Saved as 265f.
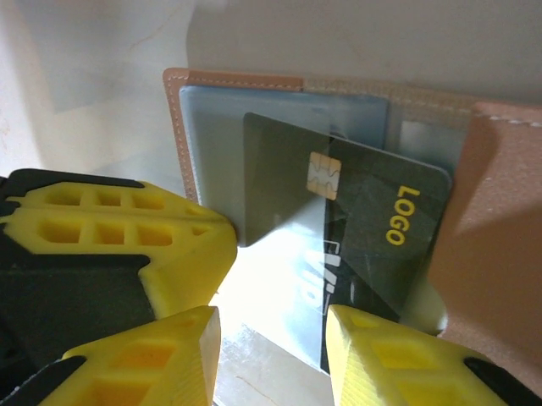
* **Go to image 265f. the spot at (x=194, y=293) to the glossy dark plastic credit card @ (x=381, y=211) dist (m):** 0.058
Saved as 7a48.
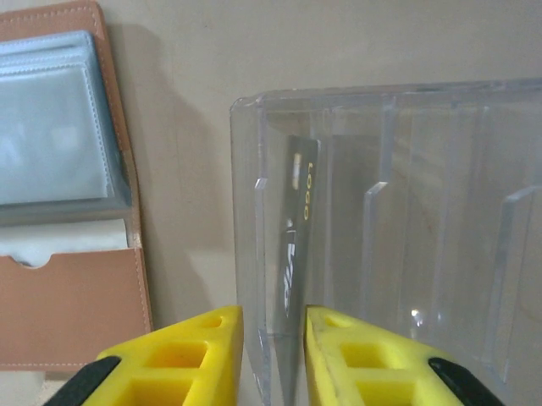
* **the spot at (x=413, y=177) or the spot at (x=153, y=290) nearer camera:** spot at (x=413, y=177)
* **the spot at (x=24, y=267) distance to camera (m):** 0.150
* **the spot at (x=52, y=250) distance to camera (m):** 0.148
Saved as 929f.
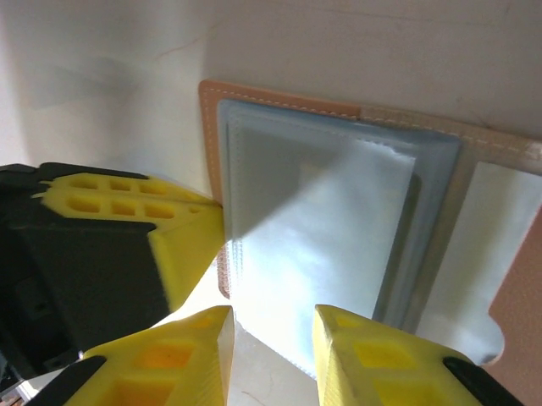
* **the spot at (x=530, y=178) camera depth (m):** 0.067
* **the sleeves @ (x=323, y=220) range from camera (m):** 0.094
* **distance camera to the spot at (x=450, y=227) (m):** 0.080
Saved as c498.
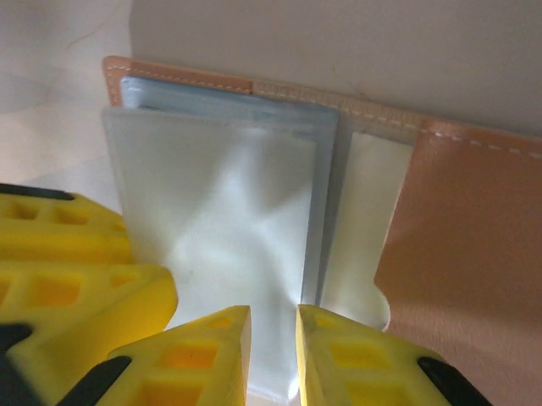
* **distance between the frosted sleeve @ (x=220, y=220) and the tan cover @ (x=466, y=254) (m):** 0.059
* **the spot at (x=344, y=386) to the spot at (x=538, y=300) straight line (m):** 0.045
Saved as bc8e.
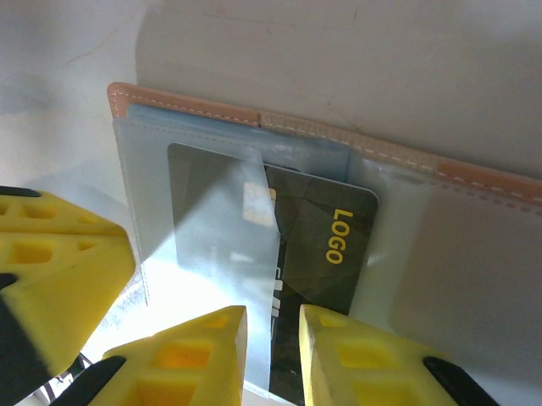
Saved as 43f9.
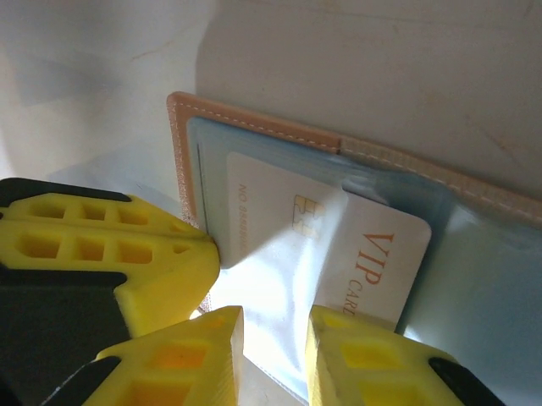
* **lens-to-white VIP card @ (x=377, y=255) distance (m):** 0.079
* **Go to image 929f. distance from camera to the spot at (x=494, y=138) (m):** 0.070
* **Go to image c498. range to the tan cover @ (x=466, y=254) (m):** 0.071
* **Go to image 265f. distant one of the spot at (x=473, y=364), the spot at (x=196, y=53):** spot at (x=196, y=53)
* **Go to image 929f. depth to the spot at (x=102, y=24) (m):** 0.142
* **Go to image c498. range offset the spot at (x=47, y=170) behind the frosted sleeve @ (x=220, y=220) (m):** 0.092
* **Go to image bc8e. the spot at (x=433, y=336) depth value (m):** 0.080
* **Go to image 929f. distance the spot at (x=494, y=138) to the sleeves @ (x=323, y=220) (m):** 0.044
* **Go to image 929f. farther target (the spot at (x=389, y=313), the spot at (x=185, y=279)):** spot at (x=185, y=279)
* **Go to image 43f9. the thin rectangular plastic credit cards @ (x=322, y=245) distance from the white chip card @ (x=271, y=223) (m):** 0.017
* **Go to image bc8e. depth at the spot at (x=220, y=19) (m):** 0.081
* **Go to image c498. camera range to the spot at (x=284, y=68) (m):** 0.080
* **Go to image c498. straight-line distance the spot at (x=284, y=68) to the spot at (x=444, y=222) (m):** 0.051
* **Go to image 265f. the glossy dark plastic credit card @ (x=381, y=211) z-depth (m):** 0.077
